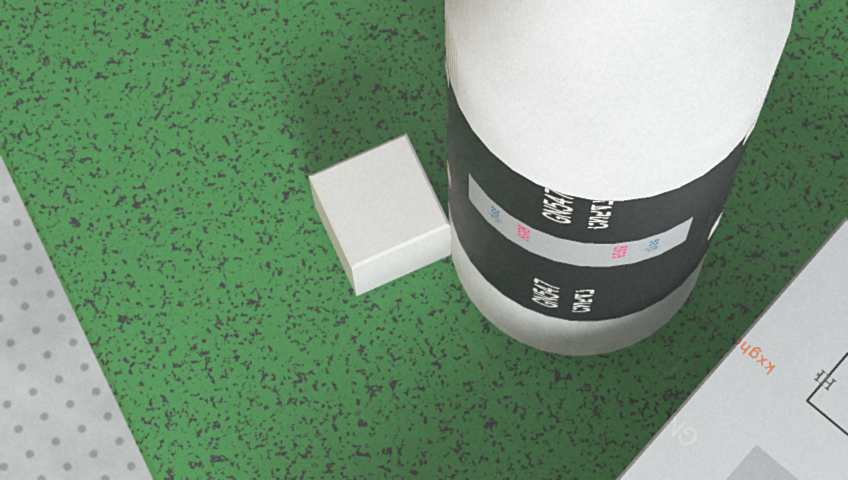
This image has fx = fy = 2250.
From where the picture was taken, the block seen at (381, 214) is about 0.64 m away.
The camera is separated from the spot at (273, 264) by 0.66 m.
From where the picture was taken, the spot at (513, 357) is about 0.66 m away.
The distance separating the block seen at (381, 214) and the spot at (612, 230) is roughly 0.12 m.
Measured from the camera, the spot at (188, 155) sits behind the spot at (612, 230) by 0.14 m.
The camera's distance to the spot at (698, 237) comes out to 0.58 m.
The vector from the spot at (388, 163) to the spot at (188, 155) has a length of 0.07 m.
Comparing how far the spot at (388, 163) and the spot at (582, 57) are from the camera, the farther is the spot at (388, 163).
